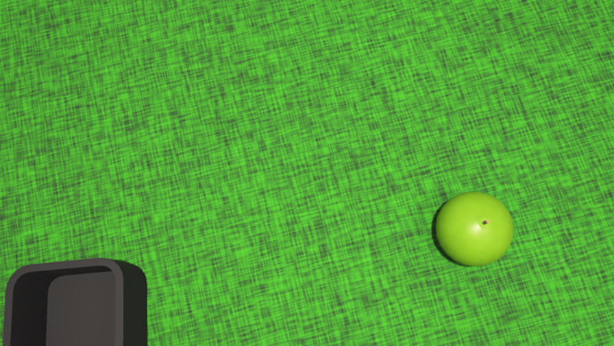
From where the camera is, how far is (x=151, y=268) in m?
0.453

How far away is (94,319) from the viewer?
0.441 m

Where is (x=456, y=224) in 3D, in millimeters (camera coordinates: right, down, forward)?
(117, 40, 402)

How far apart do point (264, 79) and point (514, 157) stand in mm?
243

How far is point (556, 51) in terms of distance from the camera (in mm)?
491

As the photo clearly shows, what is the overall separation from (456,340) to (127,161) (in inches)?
13.08

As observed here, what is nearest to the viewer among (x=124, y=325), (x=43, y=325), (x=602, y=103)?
(x=124, y=325)

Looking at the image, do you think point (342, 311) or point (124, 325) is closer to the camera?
point (124, 325)

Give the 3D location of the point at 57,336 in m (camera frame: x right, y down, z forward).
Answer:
(-0.212, 0.139, 0.439)

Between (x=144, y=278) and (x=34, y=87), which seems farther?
(x=34, y=87)

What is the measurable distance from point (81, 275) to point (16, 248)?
6.8cm

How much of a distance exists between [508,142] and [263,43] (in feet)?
0.818

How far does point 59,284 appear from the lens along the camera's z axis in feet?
1.475

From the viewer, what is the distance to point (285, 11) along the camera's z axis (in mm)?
513

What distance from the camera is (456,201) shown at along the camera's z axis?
1.357 feet

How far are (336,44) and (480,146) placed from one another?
0.549 feet

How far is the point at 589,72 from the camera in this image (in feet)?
1.589

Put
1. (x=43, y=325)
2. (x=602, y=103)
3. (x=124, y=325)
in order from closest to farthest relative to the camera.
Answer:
(x=124, y=325), (x=43, y=325), (x=602, y=103)

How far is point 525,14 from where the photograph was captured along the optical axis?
0.502 m

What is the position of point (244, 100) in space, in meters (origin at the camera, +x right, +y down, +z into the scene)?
(-0.060, -0.069, 0.490)

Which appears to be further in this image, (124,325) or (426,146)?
(426,146)

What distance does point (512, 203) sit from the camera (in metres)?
0.456

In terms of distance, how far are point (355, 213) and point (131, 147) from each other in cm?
21.7
